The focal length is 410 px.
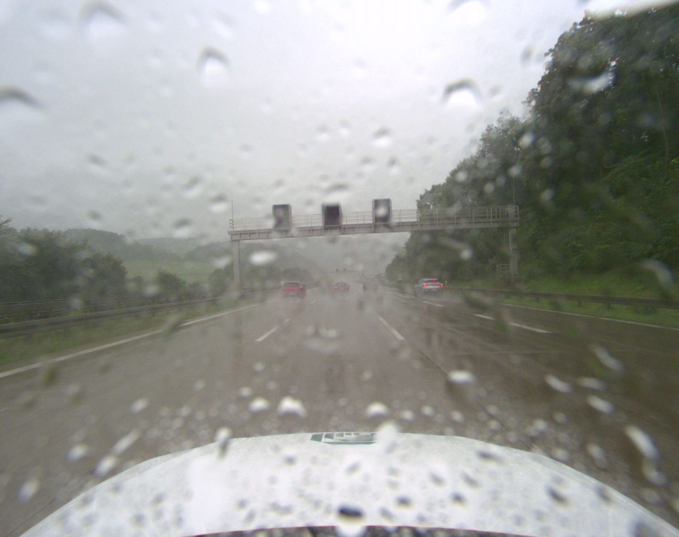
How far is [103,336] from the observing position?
1180 centimetres

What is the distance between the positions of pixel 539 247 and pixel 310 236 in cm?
1964

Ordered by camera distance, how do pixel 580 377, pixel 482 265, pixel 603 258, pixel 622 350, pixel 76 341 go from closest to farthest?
pixel 580 377
pixel 622 350
pixel 76 341
pixel 603 258
pixel 482 265

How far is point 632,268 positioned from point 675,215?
332 centimetres

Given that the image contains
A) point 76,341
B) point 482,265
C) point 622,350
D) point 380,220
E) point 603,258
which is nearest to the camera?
point 622,350

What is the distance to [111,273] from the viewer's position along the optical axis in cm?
5669

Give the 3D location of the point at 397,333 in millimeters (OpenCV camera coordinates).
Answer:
(1667, 1852, 11720)

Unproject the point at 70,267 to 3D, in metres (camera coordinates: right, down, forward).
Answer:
(-31.02, -0.13, 46.92)

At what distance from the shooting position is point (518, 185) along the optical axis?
165 ft

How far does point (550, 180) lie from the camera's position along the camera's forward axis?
3569 centimetres

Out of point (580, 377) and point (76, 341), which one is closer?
point (580, 377)

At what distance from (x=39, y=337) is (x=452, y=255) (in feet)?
162

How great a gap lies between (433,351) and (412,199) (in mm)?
26008

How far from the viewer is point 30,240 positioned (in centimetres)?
4221

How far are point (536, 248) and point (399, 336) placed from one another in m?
29.0

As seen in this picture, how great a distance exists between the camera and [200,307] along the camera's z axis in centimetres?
2174

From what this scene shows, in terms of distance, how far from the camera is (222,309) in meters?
23.5

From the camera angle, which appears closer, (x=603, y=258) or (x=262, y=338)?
(x=262, y=338)

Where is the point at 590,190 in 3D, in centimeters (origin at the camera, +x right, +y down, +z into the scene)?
(1917, -586, 3135)

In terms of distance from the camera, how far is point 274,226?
33.9 meters

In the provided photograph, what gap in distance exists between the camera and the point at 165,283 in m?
75.0

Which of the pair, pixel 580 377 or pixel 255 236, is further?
pixel 255 236

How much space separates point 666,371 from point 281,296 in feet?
93.2
